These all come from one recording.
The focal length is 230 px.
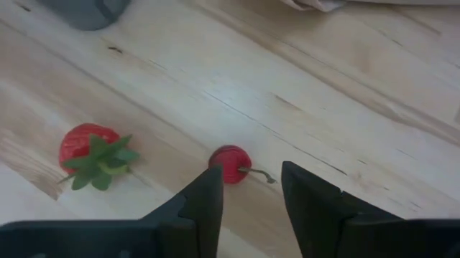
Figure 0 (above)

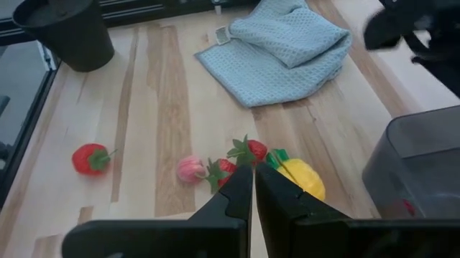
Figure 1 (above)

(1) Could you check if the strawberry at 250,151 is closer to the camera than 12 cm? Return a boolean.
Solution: False
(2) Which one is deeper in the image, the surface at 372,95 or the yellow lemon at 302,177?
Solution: The surface at 372,95
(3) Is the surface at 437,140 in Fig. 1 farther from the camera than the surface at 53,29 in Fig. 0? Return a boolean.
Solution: True
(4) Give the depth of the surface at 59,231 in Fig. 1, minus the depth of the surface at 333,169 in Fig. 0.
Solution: 11.1 cm
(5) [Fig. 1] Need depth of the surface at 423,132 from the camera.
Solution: 21.2 cm
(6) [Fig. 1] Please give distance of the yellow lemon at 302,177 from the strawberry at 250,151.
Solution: 6.3 cm
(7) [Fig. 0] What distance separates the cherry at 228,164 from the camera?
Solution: 13.6 cm
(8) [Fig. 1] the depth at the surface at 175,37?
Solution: 44.0 cm
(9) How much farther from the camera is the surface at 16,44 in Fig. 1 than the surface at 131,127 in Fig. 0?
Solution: 32.3 cm
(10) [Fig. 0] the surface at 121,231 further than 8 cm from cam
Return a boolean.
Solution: False
